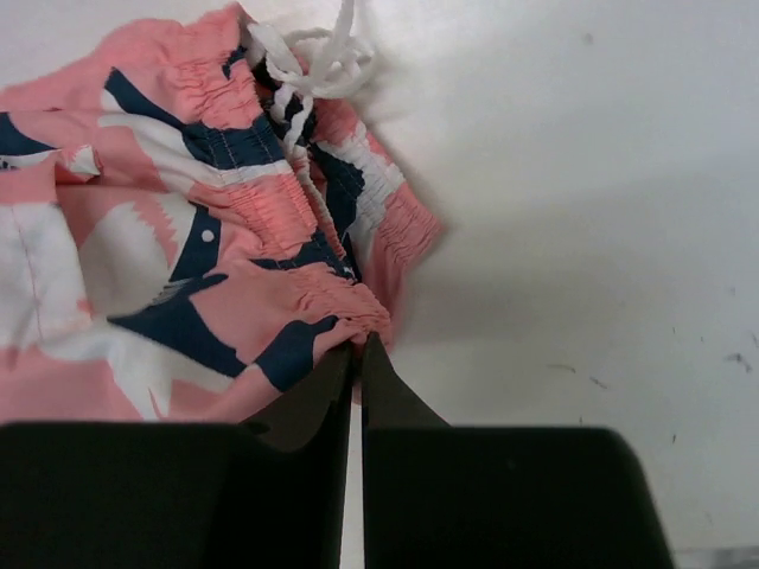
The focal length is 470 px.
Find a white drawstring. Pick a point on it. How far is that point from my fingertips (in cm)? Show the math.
Where the fingertips would meet: at (360, 343), depth ≈ 14.9 cm
White drawstring: at (340, 65), depth ≈ 21.1 cm
Forward = object depth − fingertip depth = 21.1 − 14.9 = 6.2 cm
Right of the fingertips ≈ -1.2 cm
Down from the fingertips ≈ -12.0 cm
Distance = √(forward² + right² + down²) = √(6.2² + (-1.2)² + (-12.0)²) = 13.6 cm
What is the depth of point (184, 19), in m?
0.222
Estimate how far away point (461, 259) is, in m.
0.239
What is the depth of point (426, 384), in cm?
26.8
